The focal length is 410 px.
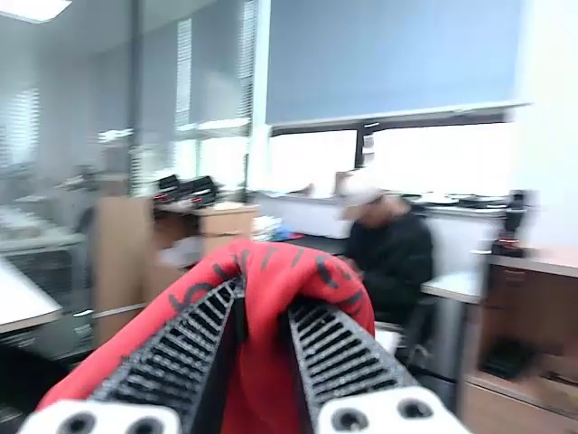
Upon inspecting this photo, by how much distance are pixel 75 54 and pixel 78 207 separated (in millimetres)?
897

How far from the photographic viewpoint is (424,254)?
4.781 feet

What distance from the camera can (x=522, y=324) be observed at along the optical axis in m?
1.166

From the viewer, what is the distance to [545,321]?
112.6 centimetres

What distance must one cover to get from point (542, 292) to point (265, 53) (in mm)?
2261

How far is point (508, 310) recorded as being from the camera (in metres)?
1.192

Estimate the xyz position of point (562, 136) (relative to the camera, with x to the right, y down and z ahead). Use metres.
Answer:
(1.122, -0.295, 1.628)

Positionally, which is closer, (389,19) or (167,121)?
(389,19)

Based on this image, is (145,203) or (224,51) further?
(224,51)

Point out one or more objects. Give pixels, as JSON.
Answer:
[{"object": "crumpled red fabric shirt", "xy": [307, 271]}]

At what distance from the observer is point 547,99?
1.663 m

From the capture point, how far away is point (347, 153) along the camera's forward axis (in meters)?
2.371

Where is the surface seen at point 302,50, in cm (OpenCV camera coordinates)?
(15.1, -99.2, 253.5)

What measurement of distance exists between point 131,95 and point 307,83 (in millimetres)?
1113

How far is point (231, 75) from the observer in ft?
9.536

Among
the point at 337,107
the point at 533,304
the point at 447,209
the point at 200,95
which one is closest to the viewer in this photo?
the point at 533,304

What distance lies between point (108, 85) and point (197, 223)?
1.275m

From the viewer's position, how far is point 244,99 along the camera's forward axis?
9.498 ft
